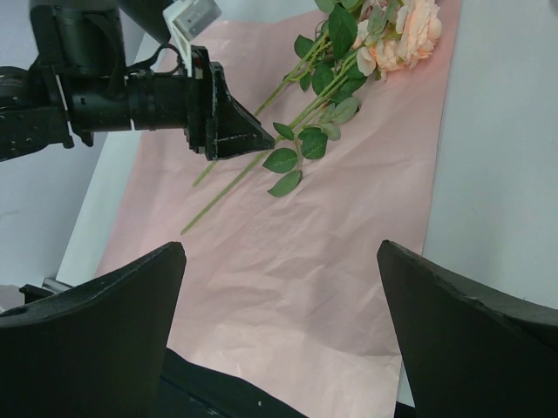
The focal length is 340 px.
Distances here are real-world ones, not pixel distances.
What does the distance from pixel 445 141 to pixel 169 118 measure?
0.270 metres

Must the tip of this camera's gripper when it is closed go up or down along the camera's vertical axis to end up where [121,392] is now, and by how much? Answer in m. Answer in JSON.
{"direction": "down", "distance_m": 0.033}

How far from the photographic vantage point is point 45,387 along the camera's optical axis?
2.56 inches

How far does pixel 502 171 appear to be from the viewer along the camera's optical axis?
11.36 inches

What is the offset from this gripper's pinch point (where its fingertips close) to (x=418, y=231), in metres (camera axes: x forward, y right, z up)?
(0.164, 0.127, -0.002)

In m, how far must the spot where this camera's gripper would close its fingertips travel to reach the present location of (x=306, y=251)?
0.230

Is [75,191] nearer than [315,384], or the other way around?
[315,384]

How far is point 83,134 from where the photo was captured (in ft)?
1.082

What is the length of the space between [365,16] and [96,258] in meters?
0.636

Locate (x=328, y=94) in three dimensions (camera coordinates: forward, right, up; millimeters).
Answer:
(415, 55, 142)

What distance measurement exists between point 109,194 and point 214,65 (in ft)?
1.691

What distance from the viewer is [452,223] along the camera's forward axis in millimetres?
299

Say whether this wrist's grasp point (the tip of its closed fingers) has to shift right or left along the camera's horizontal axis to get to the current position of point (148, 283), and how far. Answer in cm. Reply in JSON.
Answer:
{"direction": "left", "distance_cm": 4.3}

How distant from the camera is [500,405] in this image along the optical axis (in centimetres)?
7.0

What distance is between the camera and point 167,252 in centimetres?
12.9

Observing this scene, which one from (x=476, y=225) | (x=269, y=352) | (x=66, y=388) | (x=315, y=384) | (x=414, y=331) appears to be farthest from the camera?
(x=269, y=352)

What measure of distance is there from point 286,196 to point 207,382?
0.242m

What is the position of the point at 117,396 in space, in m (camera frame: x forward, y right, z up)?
(0.090, -0.044, -0.050)

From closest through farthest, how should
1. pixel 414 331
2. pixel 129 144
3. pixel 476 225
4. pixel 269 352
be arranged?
pixel 414 331 < pixel 476 225 < pixel 269 352 < pixel 129 144

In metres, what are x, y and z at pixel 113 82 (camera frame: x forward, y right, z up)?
(0.307, -0.153, 0.117)

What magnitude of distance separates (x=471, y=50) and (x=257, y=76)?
0.308 meters

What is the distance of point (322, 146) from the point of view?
410 mm

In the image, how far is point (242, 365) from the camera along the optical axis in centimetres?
37.5

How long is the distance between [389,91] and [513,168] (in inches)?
6.26

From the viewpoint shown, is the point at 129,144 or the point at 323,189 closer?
the point at 323,189

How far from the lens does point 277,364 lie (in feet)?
1.150

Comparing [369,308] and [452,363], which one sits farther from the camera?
[369,308]
